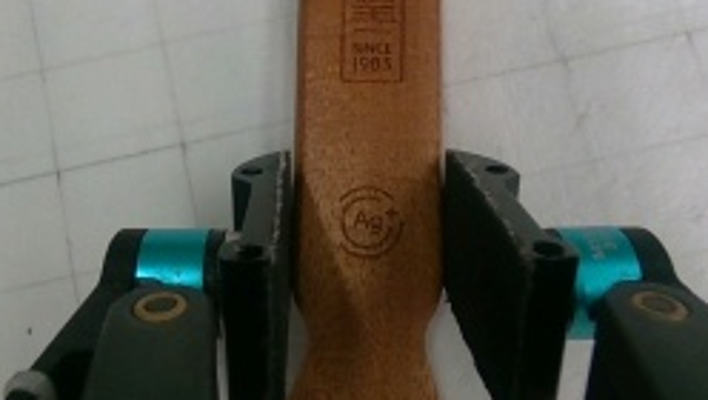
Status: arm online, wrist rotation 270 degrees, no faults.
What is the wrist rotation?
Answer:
The wrist rotation is 270 degrees.
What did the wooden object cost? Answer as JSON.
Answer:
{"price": null, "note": "can't tell from the photo"}
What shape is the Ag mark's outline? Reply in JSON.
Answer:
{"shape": "circle"}
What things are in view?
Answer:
A brown wooden object with printed markings, two black gripper jaws with teal parts, and a pale surface with grid lines are in view.
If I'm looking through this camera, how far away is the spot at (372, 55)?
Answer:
around 92 mm
